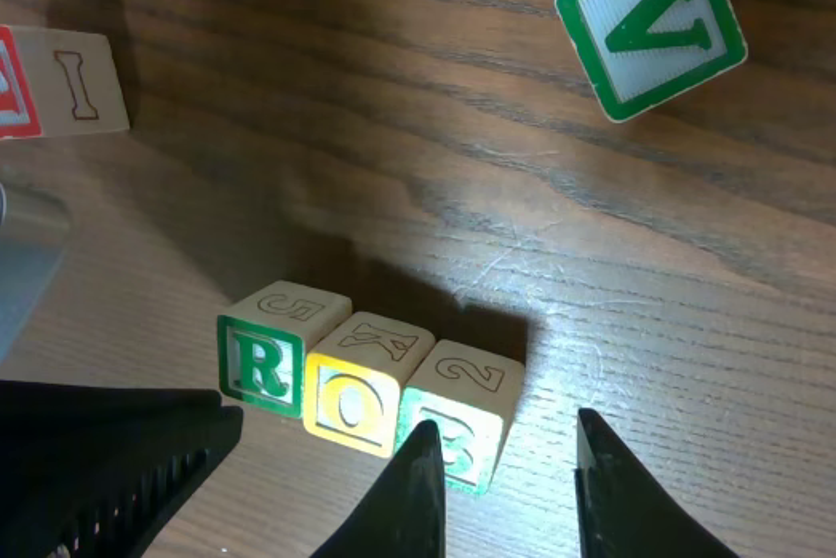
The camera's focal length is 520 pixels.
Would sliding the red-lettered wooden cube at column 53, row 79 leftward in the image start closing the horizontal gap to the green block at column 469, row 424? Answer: no
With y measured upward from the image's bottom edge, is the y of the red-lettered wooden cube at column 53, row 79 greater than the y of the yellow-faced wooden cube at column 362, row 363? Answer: yes
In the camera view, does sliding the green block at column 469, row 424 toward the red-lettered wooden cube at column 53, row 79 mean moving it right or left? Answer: left
